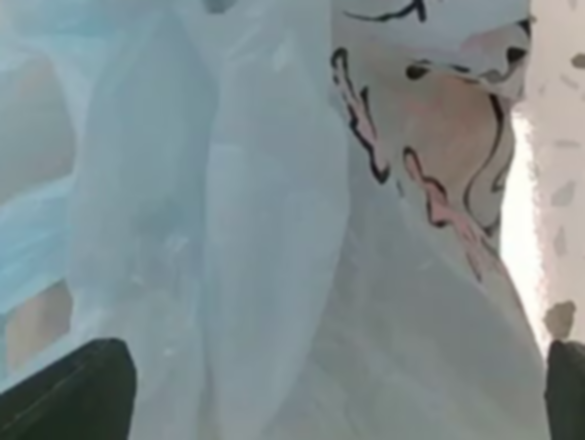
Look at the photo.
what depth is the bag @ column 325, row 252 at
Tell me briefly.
That's 17.1 centimetres.
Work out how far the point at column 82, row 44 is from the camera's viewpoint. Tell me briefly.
Somewhere near 16.2 centimetres.
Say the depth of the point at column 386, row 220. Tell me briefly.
Roughly 25.0 centimetres.
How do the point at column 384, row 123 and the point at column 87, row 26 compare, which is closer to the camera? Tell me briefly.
Looks like the point at column 87, row 26.
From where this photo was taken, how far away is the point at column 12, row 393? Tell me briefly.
Estimated at 12.2 centimetres.
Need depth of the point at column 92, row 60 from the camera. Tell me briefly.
Looks like 16.3 centimetres.
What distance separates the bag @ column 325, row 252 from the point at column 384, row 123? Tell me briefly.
I get 13.7 centimetres.
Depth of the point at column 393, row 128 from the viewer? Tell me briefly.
Around 30.5 centimetres.
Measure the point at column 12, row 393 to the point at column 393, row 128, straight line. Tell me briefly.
It comes to 20.4 centimetres.
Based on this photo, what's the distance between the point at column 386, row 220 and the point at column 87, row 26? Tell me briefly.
About 11.5 centimetres apart.
